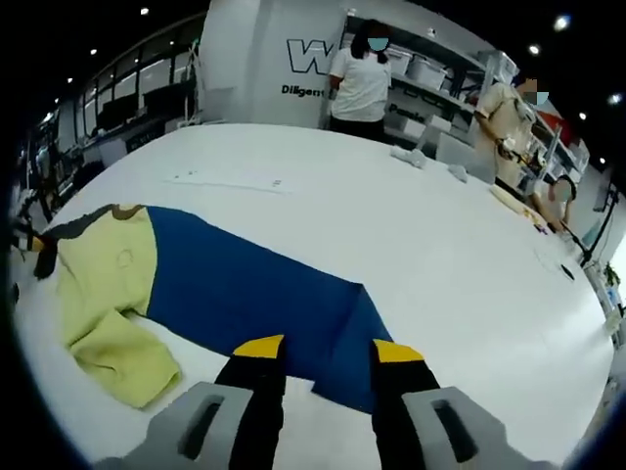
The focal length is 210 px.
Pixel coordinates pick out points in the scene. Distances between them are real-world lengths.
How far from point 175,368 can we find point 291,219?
232 mm

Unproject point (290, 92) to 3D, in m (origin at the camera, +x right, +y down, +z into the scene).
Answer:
(-0.409, -1.801, 1.924)

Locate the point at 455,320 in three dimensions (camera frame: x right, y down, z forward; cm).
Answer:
(15.3, 8.8, 19.5)

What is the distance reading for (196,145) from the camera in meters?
0.507

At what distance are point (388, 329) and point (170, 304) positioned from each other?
21.4cm

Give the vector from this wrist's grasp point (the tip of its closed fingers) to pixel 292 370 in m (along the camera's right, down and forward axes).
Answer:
(-0.036, 0.043, 0.013)

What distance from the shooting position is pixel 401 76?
1.277m

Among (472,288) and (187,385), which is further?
(472,288)

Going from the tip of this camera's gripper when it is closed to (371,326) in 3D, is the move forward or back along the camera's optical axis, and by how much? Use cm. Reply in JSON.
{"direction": "forward", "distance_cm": 4.6}

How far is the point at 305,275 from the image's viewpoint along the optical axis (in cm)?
21.3

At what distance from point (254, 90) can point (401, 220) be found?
101.12 inches

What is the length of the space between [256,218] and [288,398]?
224mm

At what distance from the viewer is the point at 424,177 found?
558 millimetres

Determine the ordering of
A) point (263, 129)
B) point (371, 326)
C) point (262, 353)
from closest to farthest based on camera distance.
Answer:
point (262, 353) < point (371, 326) < point (263, 129)

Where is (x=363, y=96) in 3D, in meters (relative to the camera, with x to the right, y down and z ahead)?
(0.254, -0.980, 1.086)

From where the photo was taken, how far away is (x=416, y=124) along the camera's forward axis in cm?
168.4

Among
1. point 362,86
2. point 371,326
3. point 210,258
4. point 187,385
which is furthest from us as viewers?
point 362,86

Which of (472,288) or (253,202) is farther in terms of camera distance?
(253,202)

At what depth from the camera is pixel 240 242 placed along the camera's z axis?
23.1 centimetres

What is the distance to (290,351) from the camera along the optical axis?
0.500 feet

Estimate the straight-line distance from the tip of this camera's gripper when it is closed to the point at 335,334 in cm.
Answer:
4.5

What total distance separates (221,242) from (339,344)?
174 mm

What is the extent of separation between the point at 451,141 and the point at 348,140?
57.6cm

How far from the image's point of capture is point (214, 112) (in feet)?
5.267

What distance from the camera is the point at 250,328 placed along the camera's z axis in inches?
6.30

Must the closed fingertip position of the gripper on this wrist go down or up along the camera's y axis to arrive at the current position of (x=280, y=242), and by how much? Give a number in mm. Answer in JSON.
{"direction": "up", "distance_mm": 59}

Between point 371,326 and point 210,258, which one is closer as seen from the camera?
point 371,326
